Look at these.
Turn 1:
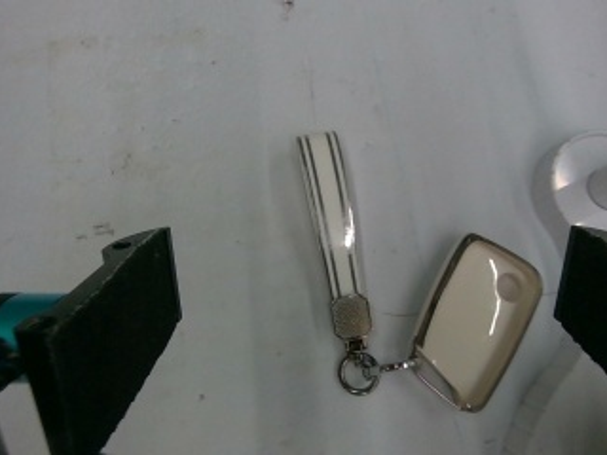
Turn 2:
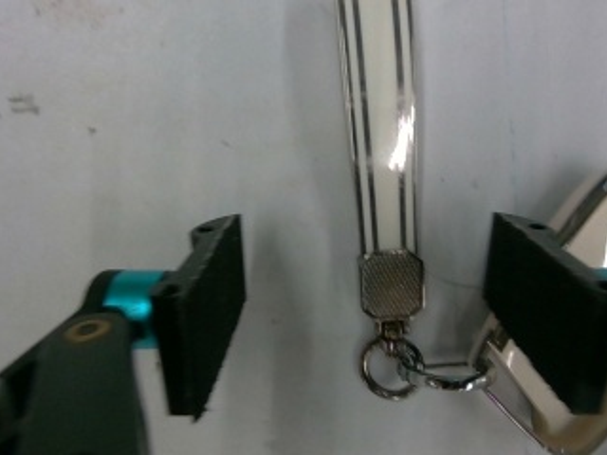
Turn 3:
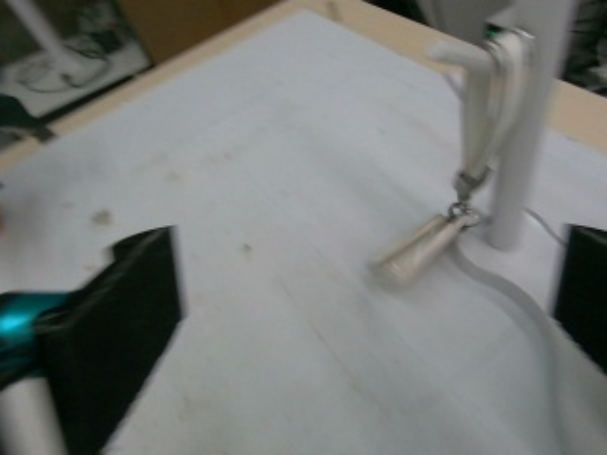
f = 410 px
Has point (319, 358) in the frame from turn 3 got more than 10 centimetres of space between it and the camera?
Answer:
yes
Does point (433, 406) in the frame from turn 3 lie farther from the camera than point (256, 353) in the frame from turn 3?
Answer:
no
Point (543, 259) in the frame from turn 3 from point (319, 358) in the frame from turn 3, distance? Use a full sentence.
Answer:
From point (543, 259) in the frame from turn 3 to point (319, 358) in the frame from turn 3 it is 14.5 centimetres.
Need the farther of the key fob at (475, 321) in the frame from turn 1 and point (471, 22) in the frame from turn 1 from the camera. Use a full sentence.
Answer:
As for the key fob at (475, 321) in the frame from turn 1 and point (471, 22) in the frame from turn 1, the farther away is point (471, 22) in the frame from turn 1.
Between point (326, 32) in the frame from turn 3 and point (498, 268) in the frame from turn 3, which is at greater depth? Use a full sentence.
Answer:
Ranking point (326, 32) in the frame from turn 3 and point (498, 268) in the frame from turn 3 by depth, the farther comes out as point (326, 32) in the frame from turn 3.
